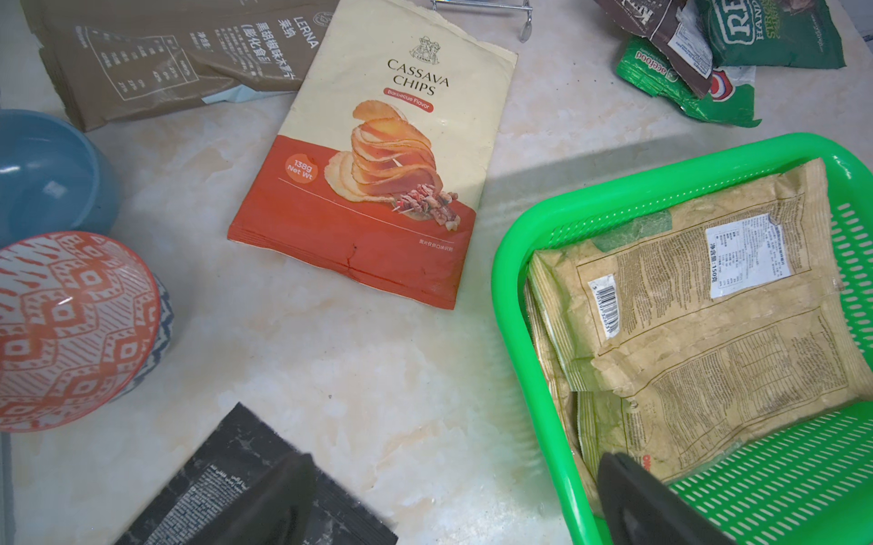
(1) Is 14cm of forward travel too little to carry the fingertips to the point where they line up with the cream-and-orange bag at x=362, y=199? True or false?
Solution: true
(2) quick check: gripper to the left of the red-patterned bowl at x=92, y=330? True or false?
Solution: false
(3) hey, in this photo is the cream-and-orange bag at x=362, y=199 on the left or right side of the red-patterned bowl at x=92, y=330?
Solution: right
